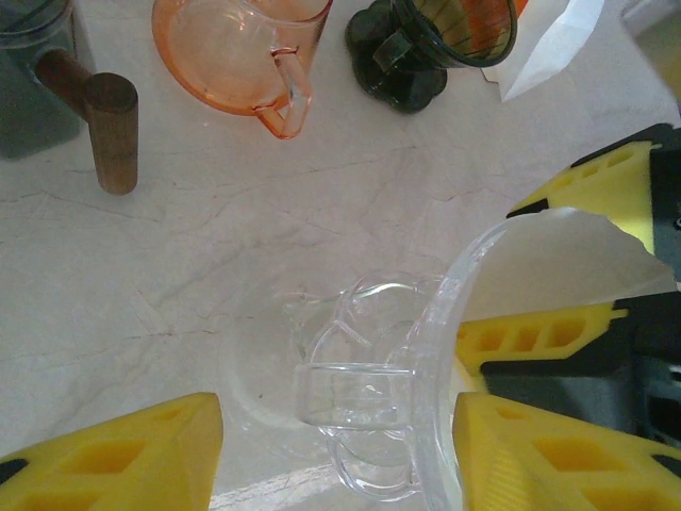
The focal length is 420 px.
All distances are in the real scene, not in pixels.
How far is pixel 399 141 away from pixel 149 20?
0.646 ft

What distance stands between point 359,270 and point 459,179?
0.442 ft

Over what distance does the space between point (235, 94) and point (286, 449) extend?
0.769 ft

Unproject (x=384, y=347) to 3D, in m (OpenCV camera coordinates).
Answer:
(0.036, 0.065, 0.302)

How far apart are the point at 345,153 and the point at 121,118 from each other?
17.9cm

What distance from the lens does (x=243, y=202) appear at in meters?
0.274

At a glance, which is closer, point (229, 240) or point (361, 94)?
point (229, 240)

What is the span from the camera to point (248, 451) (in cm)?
24.9

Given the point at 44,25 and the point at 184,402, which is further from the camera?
the point at 44,25

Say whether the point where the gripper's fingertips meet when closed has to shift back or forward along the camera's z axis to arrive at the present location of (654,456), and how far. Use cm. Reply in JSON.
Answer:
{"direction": "back", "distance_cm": 3.0}

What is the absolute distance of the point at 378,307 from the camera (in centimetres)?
30.5

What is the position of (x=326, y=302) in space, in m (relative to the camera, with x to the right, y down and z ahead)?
(-0.006, 0.032, 0.289)

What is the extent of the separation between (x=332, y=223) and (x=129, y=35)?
0.577 feet

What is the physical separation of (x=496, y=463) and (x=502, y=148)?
37.9cm

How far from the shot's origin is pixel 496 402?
82mm

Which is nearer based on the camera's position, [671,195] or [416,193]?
[671,195]

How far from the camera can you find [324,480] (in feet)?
0.877

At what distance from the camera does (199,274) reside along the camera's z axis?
0.254 meters

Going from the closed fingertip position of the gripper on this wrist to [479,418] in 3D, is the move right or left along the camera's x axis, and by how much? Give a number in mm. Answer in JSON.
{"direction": "right", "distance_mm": 27}

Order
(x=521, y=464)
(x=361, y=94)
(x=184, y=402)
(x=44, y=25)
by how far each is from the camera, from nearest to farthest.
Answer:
(x=521, y=464) → (x=184, y=402) → (x=44, y=25) → (x=361, y=94)

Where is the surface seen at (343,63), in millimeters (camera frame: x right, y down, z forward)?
(7, -153, 329)

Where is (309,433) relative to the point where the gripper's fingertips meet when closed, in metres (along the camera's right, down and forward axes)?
(-0.017, 0.078, 0.175)

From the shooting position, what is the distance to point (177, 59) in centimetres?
26.5

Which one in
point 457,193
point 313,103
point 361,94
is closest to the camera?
point 313,103

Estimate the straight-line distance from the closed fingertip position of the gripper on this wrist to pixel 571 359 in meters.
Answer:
0.058

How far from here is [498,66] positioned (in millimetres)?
400

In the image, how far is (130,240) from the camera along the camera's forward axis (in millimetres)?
240
